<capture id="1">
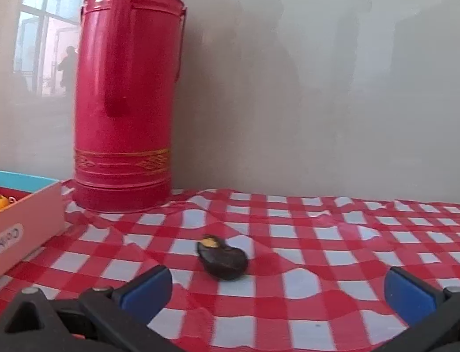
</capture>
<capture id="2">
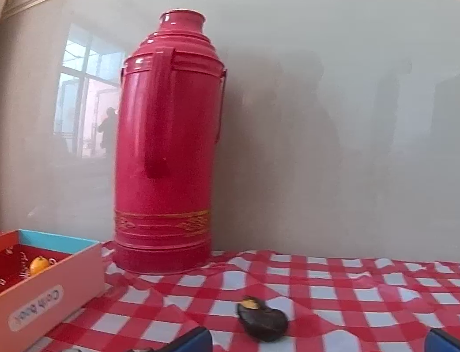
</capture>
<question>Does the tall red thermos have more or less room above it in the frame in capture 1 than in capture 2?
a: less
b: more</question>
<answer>a</answer>
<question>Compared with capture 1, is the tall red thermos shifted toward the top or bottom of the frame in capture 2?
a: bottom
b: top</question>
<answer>a</answer>
